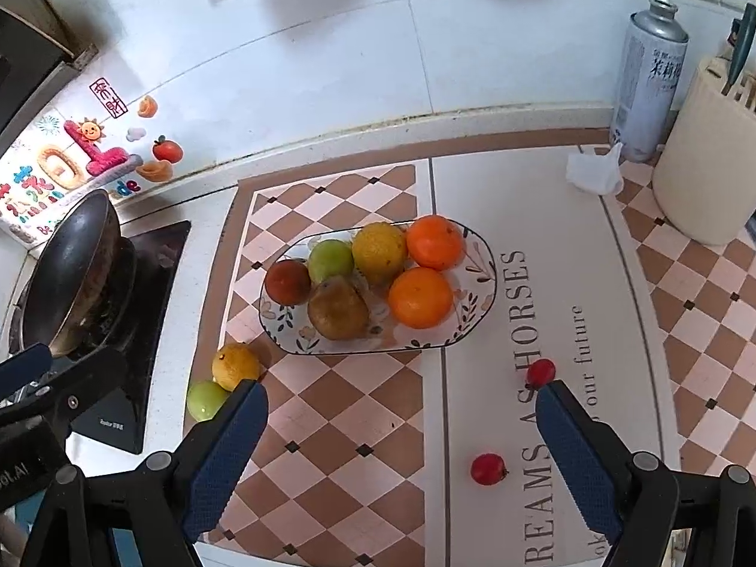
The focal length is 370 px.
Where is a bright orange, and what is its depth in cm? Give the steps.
Location: (421, 293)
Endpoints: (398, 320), (442, 276)
Size in pixels = √((442 − 398)² + (320 − 276)²) = 62 px
True size ≈ 6.1 cm
Depth = focal length × true size / size in pixels = 370 × 6.1 / 62 = 36.4 cm
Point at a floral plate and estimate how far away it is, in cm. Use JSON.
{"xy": [288, 326], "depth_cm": 41.9}
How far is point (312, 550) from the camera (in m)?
0.303
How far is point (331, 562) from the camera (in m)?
0.295
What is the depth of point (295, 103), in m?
0.467
